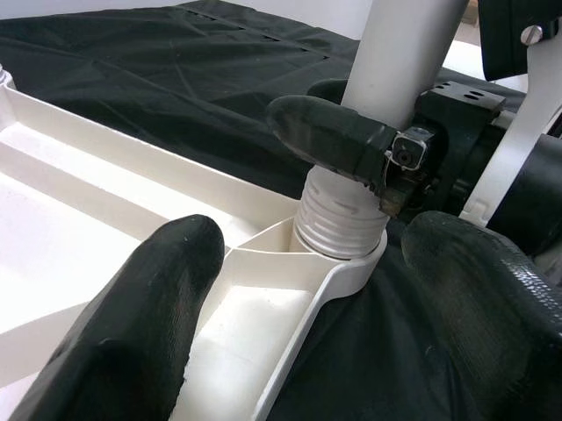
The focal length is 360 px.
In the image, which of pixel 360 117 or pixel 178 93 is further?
pixel 178 93

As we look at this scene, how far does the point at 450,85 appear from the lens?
14.4 cm

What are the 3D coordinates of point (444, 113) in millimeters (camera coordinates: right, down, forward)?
(59, -35, 129)

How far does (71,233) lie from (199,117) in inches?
5.57

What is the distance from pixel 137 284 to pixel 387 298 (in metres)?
0.159

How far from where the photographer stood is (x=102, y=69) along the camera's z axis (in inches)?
13.43

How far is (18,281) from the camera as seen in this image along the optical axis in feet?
0.566

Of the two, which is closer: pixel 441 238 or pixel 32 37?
pixel 441 238

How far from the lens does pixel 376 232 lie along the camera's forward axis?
0.599 ft

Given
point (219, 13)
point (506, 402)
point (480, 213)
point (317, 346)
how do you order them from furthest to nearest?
point (219, 13)
point (317, 346)
point (480, 213)
point (506, 402)

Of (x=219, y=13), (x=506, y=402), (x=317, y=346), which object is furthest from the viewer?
(x=219, y=13)

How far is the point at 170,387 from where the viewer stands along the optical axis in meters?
0.065

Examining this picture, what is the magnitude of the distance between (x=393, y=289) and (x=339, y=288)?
0.034 m

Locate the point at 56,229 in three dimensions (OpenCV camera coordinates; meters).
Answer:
(-0.131, 0.011, 0.203)

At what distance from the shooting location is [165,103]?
307 mm

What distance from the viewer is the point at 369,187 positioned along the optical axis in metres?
0.145

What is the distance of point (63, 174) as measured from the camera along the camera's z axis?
0.211 m

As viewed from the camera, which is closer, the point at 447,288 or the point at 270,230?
the point at 447,288

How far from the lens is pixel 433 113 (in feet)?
0.431

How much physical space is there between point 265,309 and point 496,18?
0.148 m

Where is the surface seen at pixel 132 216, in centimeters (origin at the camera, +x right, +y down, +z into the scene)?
(-8.6, 0.4, 20.0)

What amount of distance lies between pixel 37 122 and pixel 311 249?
23.0 centimetres

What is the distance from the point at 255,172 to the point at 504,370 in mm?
220
